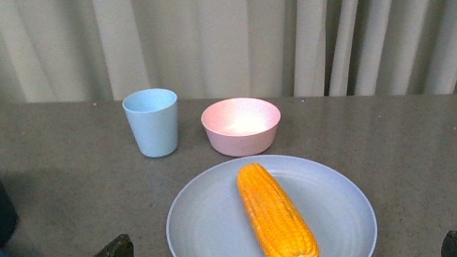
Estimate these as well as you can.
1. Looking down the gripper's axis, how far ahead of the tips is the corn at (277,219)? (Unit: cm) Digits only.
21.5
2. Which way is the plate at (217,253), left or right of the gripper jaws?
left
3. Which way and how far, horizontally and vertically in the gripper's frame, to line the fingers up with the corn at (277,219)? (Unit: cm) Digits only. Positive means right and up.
(1.3, -16.8)
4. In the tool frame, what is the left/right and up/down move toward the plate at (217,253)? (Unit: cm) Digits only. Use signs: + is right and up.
(-4.8, -21.0)
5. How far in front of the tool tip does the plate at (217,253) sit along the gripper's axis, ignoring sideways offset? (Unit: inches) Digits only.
8.3
